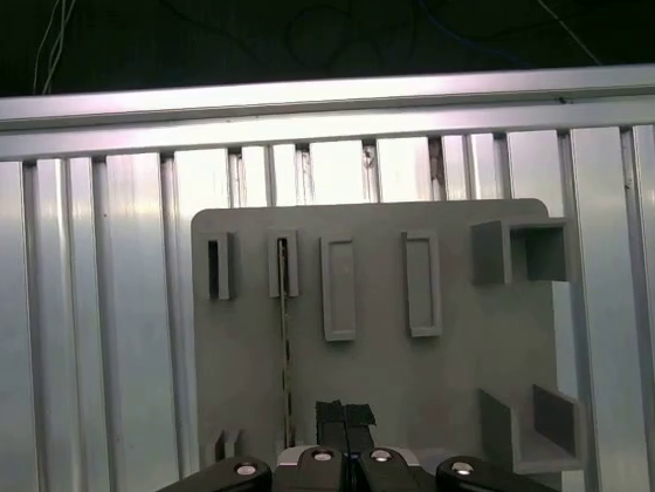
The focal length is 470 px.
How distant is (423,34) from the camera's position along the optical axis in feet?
3.72

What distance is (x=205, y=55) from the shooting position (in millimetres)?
1094

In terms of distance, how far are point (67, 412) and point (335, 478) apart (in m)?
0.22

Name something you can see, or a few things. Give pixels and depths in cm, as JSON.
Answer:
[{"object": "grey fixture plate", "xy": [454, 366], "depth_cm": 26.8}]

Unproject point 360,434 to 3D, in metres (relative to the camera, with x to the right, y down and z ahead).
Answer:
(0.010, 0.058, 0.143)

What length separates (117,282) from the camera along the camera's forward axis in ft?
0.87

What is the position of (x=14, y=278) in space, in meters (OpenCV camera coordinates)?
(-0.181, 0.019, 0.259)

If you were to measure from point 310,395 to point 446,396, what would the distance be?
7.7 cm

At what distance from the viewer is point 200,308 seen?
10.23 inches

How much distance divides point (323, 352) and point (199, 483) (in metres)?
0.16

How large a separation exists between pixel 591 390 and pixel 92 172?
1.065 ft

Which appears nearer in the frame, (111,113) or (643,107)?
(111,113)

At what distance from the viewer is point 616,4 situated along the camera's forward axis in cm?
117.6

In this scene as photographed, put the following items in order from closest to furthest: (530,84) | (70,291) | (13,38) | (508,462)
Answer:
(508,462) < (70,291) < (530,84) < (13,38)

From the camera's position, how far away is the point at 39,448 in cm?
25.8

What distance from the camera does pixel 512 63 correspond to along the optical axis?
1.15 metres

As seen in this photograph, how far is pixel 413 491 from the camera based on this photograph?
10.3 cm
